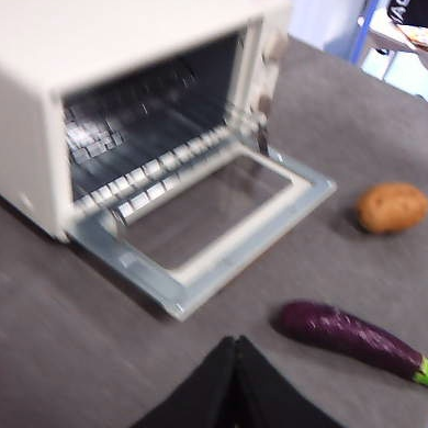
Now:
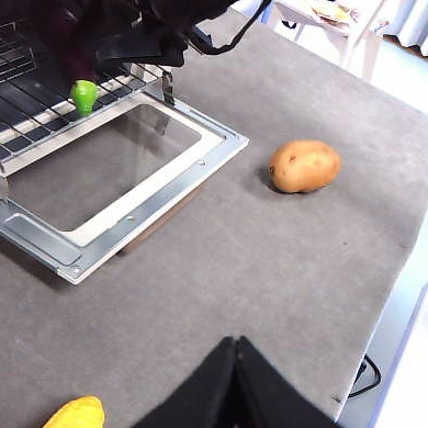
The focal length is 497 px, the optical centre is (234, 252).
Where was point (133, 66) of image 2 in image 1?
[231, 119]
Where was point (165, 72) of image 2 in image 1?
[259, 124]
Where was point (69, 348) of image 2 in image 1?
[171, 375]
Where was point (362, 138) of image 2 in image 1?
out of view
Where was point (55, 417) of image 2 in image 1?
out of view
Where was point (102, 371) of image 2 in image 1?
hidden
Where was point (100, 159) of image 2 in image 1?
[200, 203]
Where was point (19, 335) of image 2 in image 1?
[130, 361]
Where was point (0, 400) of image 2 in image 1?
[115, 417]
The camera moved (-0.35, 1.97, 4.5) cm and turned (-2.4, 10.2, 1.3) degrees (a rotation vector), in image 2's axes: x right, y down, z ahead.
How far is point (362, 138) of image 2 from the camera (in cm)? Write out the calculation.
Same point in image 1: out of view, so can't triangulate
Depth by eye ~ 75.2 cm
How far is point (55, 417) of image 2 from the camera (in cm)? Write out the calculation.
Same point in image 1: out of view, so can't triangulate
Depth by eye ~ 33.5 cm
